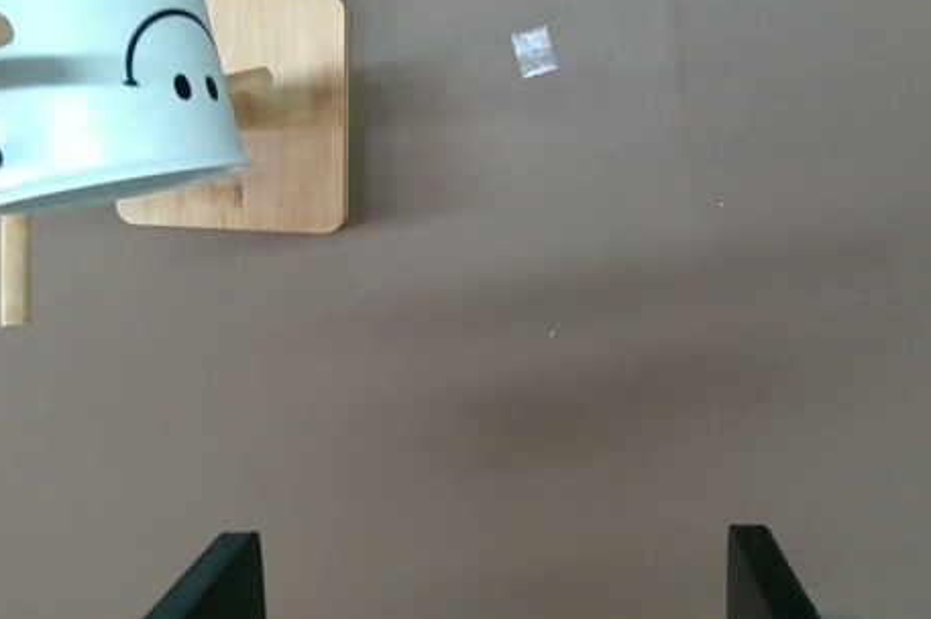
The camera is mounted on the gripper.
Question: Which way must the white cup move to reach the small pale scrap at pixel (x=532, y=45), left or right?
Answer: right

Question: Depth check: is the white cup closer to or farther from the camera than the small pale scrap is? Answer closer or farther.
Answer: closer

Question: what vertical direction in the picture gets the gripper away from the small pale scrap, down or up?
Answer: down

